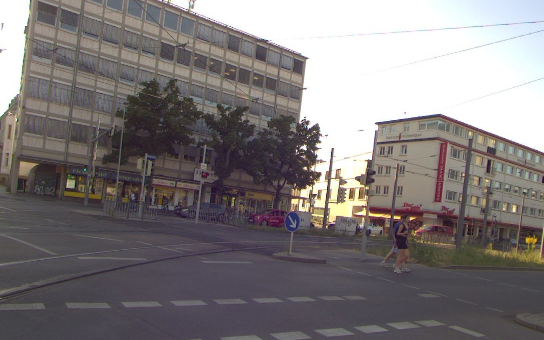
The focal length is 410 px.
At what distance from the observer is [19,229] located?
1150 centimetres

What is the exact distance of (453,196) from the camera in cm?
5749

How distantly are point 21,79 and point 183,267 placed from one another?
4088 centimetres

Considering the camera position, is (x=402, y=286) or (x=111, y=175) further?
(x=111, y=175)

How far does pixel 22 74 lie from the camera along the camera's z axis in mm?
39804

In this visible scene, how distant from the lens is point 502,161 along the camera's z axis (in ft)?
211

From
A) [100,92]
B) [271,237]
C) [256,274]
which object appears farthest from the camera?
[100,92]

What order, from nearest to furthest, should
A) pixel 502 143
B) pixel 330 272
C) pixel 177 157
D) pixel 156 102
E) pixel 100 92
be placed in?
pixel 330 272 < pixel 156 102 < pixel 100 92 < pixel 177 157 < pixel 502 143

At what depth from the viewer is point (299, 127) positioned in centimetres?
4447

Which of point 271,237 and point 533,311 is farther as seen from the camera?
point 271,237

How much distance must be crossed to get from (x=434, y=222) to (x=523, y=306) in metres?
48.1

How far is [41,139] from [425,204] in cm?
4508

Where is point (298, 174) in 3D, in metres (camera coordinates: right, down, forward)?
(2.66, 0.49, 41.50)

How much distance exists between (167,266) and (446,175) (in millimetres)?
54187

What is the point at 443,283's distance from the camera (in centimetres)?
1140

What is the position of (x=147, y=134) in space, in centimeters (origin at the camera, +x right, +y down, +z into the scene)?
(-1224, -330, 4059)

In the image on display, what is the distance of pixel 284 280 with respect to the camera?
864 cm

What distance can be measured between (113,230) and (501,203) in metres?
64.8

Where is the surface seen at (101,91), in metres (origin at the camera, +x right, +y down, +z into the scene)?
(-15.71, -6.86, 38.23)

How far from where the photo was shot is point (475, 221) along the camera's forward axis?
6031cm

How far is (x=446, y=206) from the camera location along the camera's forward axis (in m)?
56.1

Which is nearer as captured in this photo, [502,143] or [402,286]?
[402,286]

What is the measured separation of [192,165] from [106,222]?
25715 millimetres
